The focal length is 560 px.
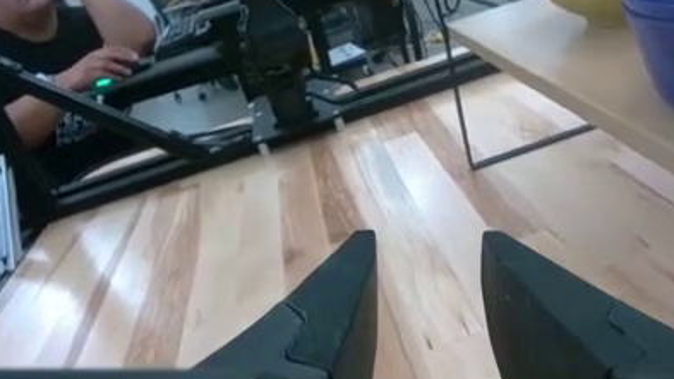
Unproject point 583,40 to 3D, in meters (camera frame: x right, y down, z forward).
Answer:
(0.160, -0.097, 0.345)

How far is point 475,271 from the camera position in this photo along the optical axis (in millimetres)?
421

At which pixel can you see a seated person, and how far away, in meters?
(23, 33), 1.434 meters

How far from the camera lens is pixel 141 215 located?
718 millimetres

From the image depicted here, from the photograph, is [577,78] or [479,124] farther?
[479,124]

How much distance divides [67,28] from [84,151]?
2.117 feet

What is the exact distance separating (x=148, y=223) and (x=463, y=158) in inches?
15.13

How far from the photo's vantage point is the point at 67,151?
97.9 centimetres

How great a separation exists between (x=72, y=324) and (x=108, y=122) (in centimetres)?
30.5

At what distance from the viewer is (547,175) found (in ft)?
1.652

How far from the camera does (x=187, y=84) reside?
4.279 feet

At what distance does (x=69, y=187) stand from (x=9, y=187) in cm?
11.8

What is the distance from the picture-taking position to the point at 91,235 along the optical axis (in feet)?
2.335

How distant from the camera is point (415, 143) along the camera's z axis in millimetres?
659

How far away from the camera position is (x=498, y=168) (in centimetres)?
54.6

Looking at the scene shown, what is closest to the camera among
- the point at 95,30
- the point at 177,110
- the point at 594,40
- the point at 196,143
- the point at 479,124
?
the point at 594,40

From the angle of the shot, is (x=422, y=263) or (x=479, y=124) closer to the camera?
(x=422, y=263)

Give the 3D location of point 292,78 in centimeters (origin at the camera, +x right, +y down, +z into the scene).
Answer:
(-5.9, -15.1, 74.7)
